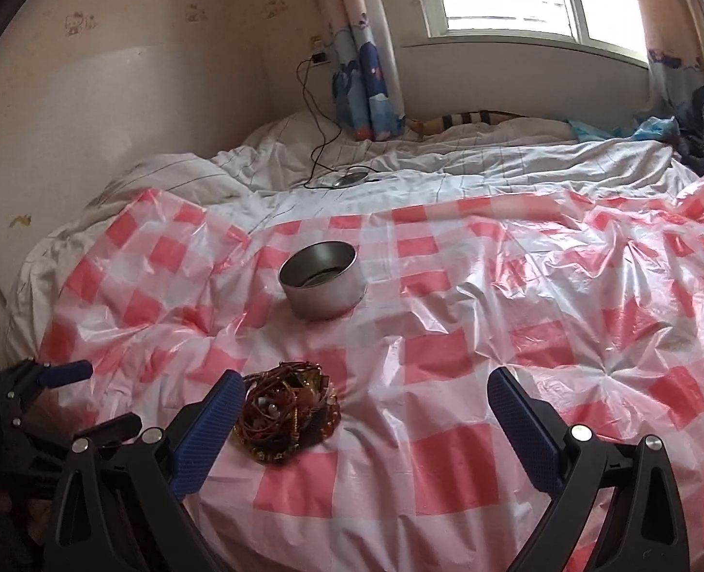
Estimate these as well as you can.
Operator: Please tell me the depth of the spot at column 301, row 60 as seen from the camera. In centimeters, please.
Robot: Roughly 103.4 centimeters.
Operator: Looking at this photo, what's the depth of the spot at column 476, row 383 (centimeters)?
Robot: Roughly 19.9 centimeters.
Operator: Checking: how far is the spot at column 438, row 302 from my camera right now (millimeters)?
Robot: Roughly 294 millimeters.
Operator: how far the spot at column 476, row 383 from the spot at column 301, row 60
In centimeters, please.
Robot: Roughly 140.3 centimeters.
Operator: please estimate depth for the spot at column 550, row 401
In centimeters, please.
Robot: Roughly 17.0 centimeters.
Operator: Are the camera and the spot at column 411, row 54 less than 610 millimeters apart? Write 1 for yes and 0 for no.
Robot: 0
